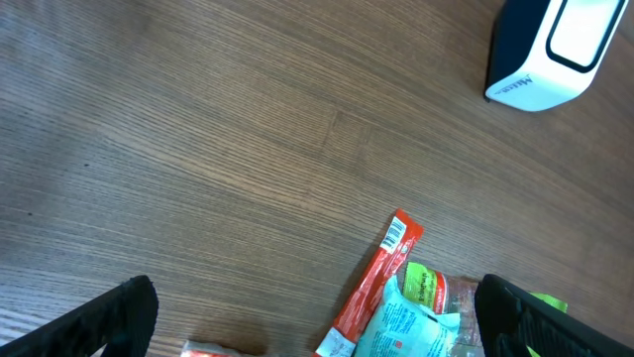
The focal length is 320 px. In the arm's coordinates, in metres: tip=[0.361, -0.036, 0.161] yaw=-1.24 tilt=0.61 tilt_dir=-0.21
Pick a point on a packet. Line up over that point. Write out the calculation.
Packet: pixel (403, 234)
Where the gripper would land: (242, 232)
Offset right in the picture ≈ 0.150 m
Offset up in the picture ≈ -0.006 m
Picture right, in the arm's axes = (cos(yaw), sin(yaw)) = (cos(-1.24), sin(-1.24)) = (0.325, -0.946)
Picture up, in the arm's axes = (-sin(yaw), cos(yaw)) = (0.946, 0.325)
Move = offset right × picture right + offset up × picture up = 0.150 × (0.325, -0.946) + (-0.006) × (0.946, 0.325) = (0.043, -0.144) m
New position = tip + move = (0.361, -0.036) + (0.043, -0.144) = (0.404, -0.180) m
Distance to move = √(0.043² + (-0.144)²) = 0.150 m
Lined up before moving (within 0.02 m)? 0.150 ≥ 0.02, so no
